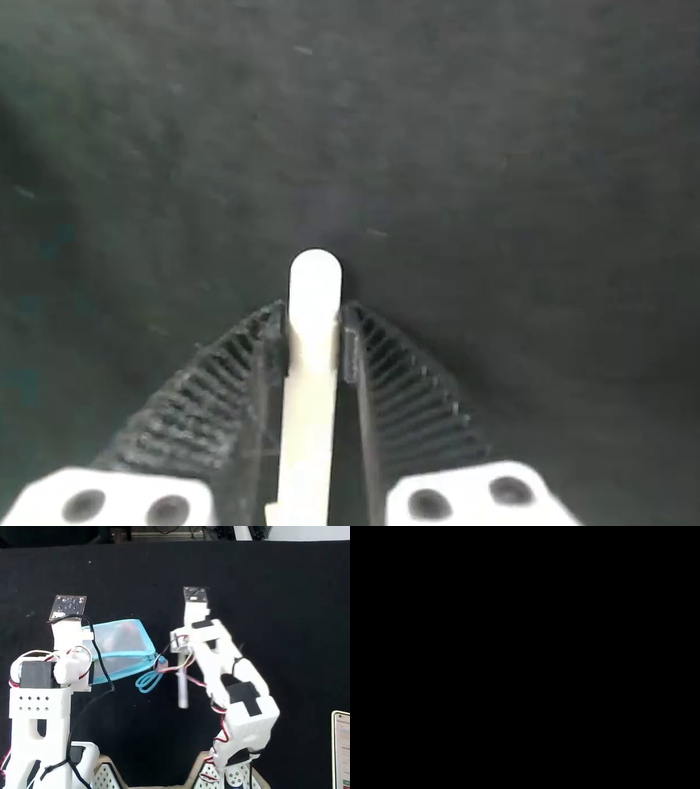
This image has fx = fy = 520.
What depth does the camera see the pen seen at column 313, row 375 at in millimetres? Roughly is fine.

123 millimeters.

Q: distance between the pen seen at column 313, row 375 and pixel column 642, row 253 in millimetres? Roughly is fine.

78 millimeters.

what depth is pixel column 103, row 204 at
(Unit: millimetres) Roughly is fine.

128 millimeters.

